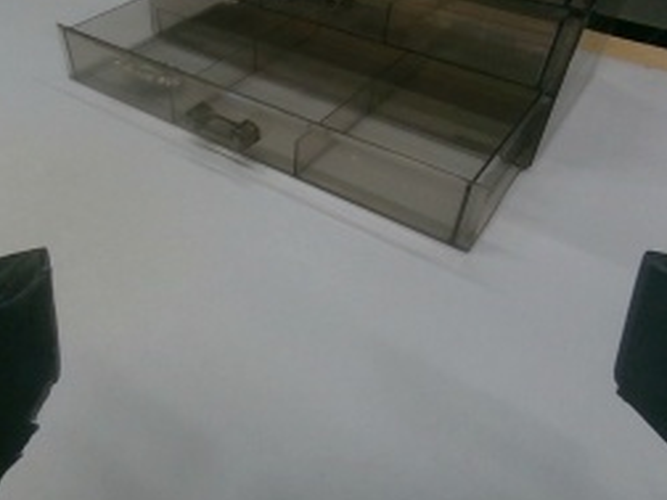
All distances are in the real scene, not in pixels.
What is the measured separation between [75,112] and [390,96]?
158 mm

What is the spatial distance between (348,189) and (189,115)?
0.273 ft

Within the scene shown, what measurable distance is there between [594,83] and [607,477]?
0.820ft

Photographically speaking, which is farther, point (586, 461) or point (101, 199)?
point (101, 199)

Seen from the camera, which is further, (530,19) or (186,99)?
(186,99)

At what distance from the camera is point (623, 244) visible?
237 millimetres

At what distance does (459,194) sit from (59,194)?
0.514 feet

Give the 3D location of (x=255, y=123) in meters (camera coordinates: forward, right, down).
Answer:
(0.239, -0.033, -0.053)

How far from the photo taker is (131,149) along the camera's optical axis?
0.831ft

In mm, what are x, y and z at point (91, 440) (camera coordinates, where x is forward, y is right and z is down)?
(152, -66, 52)

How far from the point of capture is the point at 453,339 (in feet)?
0.630

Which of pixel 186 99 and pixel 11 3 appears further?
pixel 11 3

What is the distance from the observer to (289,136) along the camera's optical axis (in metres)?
0.234

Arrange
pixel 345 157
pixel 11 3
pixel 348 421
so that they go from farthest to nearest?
pixel 11 3 > pixel 345 157 > pixel 348 421

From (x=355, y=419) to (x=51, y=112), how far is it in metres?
0.212

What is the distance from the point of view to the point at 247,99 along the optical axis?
0.235 meters

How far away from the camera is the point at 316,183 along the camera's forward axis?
9.55 inches

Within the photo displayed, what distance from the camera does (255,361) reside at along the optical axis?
176 millimetres

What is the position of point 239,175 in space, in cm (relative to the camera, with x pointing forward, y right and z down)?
(24.5, -4.1, -3.2)

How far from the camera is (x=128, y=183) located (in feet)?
0.767

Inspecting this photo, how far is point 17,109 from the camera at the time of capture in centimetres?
26.9

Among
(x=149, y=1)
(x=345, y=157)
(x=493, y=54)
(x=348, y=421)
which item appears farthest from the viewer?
(x=149, y=1)

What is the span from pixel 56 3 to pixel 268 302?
302 mm
